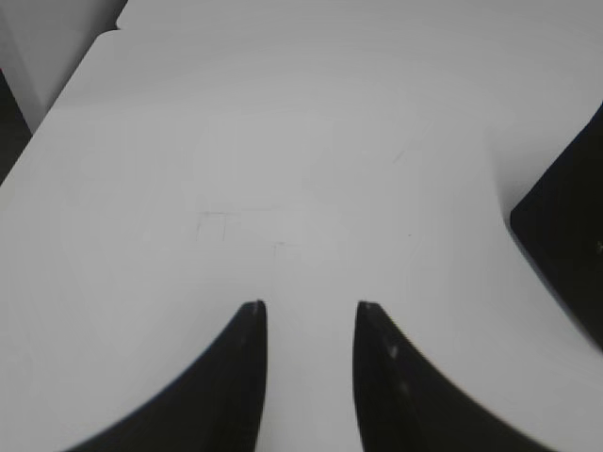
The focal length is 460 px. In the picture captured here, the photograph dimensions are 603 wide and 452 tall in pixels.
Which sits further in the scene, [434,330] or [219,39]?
[219,39]

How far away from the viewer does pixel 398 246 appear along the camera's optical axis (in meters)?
0.389

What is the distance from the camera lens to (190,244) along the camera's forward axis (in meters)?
0.386

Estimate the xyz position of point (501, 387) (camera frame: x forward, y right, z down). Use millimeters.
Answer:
(309, 131, 116)

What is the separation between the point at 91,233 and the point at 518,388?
34.5cm

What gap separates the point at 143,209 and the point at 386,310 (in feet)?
0.743

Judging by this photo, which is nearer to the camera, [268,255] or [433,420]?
[433,420]

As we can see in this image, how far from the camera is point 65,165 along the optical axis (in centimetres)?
44.6

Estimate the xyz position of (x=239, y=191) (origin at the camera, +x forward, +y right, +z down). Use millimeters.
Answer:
(429, -60, -20)

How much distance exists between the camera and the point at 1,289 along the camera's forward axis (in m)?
0.353

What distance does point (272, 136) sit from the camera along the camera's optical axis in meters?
0.483

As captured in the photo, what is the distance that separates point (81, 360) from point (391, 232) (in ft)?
0.838

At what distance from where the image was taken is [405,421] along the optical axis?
70 mm

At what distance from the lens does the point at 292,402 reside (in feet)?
0.991

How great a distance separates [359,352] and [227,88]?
0.480m

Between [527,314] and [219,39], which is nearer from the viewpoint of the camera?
[527,314]

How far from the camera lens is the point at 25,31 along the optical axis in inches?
18.20
